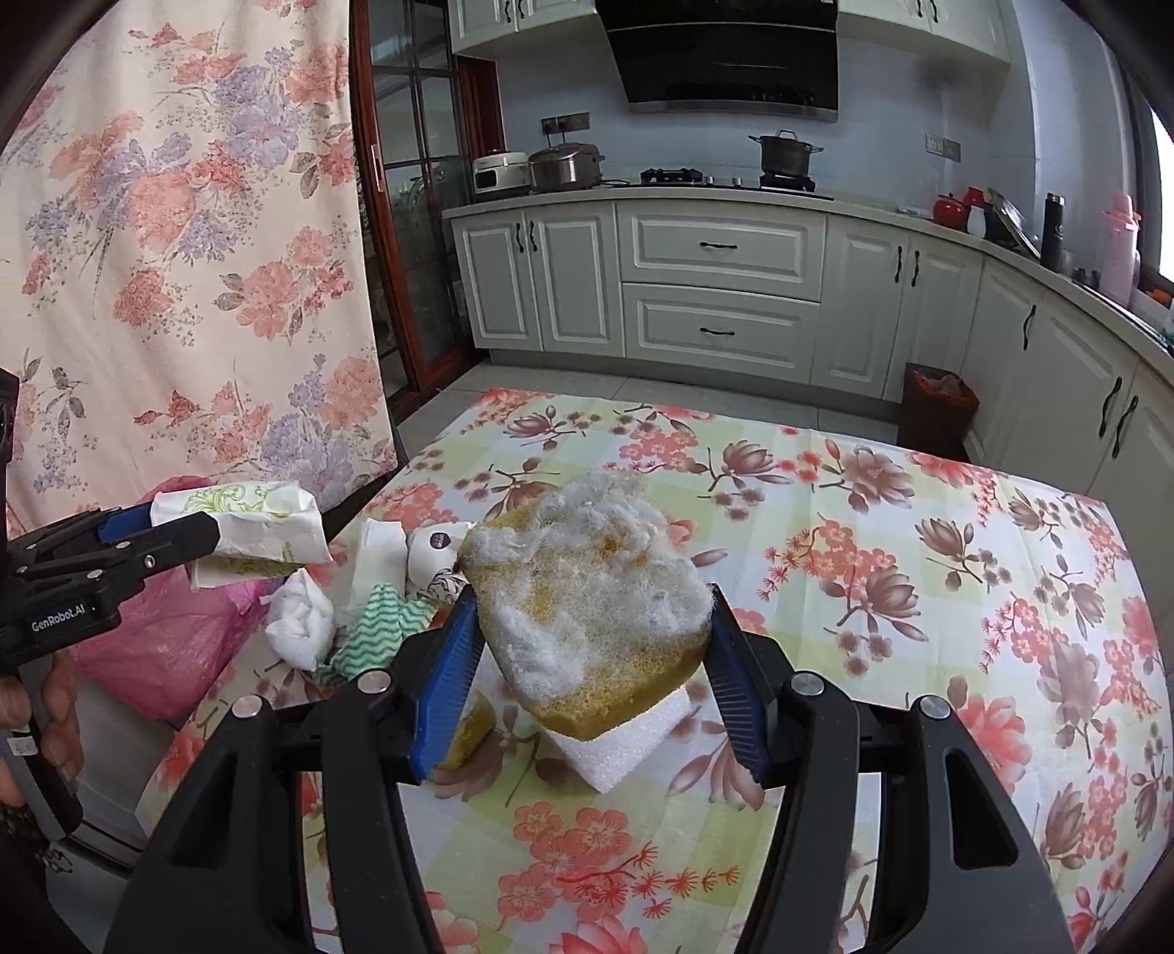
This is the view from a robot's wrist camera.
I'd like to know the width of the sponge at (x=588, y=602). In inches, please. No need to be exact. The physical width of the sponge at (x=588, y=602) comes out to 2in.
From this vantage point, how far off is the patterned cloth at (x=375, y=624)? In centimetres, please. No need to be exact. The patterned cloth at (x=375, y=624) has a depth from the camera of 25cm.
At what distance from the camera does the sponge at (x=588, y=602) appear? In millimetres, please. In camera coordinates, the sponge at (x=588, y=602) has a depth of 105mm.
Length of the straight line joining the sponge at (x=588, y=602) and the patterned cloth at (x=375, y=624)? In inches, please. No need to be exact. The Euclidean distance from the sponge at (x=588, y=602) to the patterned cloth at (x=375, y=624) measures 8in.
